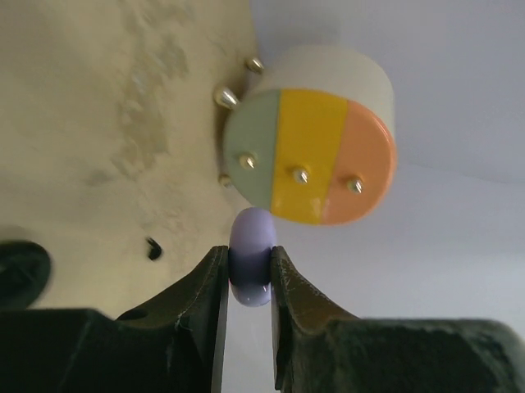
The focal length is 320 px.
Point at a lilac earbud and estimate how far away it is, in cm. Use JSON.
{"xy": [254, 237], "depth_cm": 14.0}
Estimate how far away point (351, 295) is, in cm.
76.1
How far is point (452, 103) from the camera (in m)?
0.571
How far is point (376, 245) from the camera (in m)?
0.788
